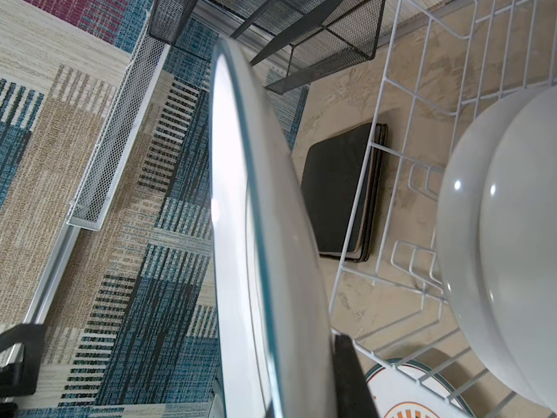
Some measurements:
the point at (298, 3) distance to camera ... 588 mm
sensor-to-point at (522, 168) distance ... 156 mm
measured depth of the point at (149, 93) ... 635 mm
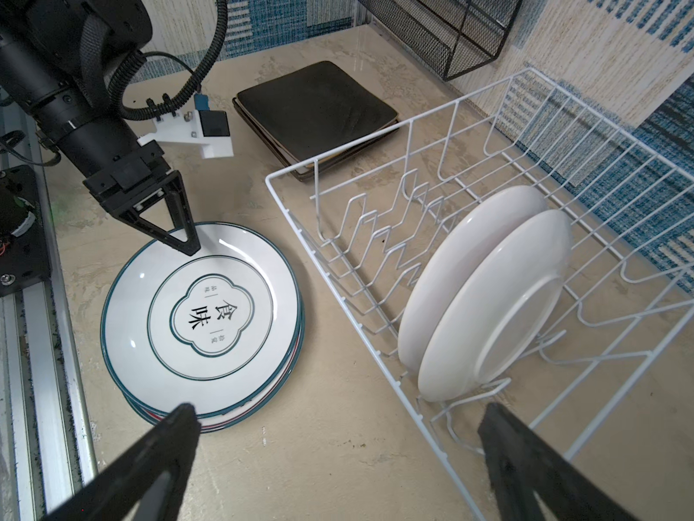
the point at (426, 422) distance to camera ... 318 mm
sensor-to-point at (31, 476) distance ... 265 mm
measured depth of the point at (177, 476) ... 84 mm
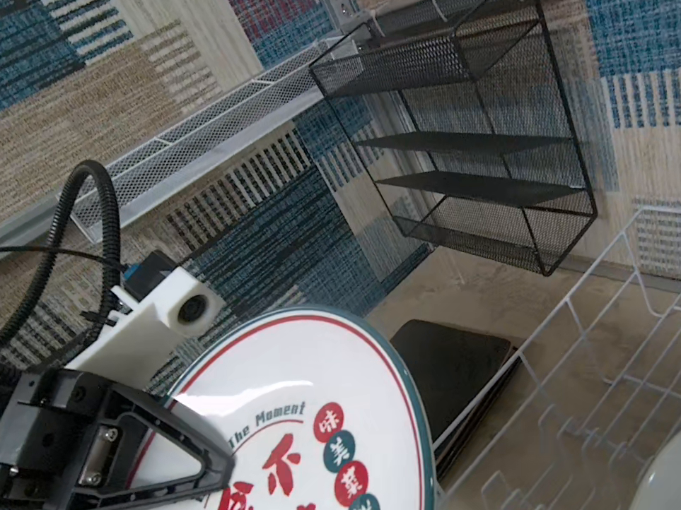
the point at (198, 56) distance to camera ... 770 mm
sensor-to-point at (319, 85) distance ... 733 mm
measured depth of the point at (184, 179) ... 688 mm
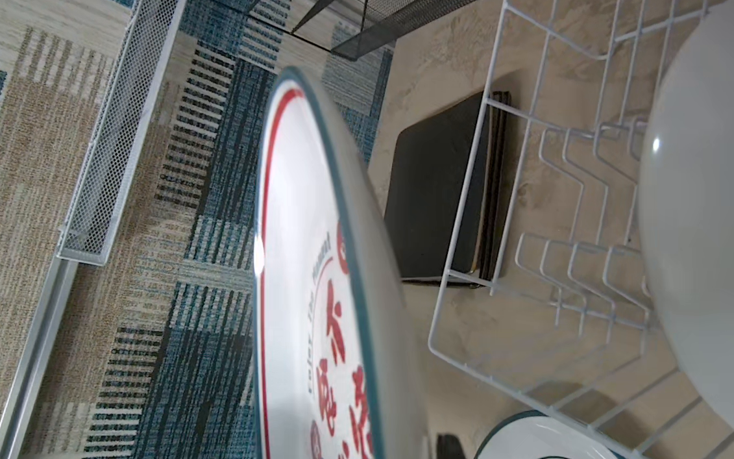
the point at (37, 299) distance to camera ... 663 mm
sensor-to-point at (309, 230) distance ... 171 mm
measured depth of the point at (586, 228) ... 376 mm
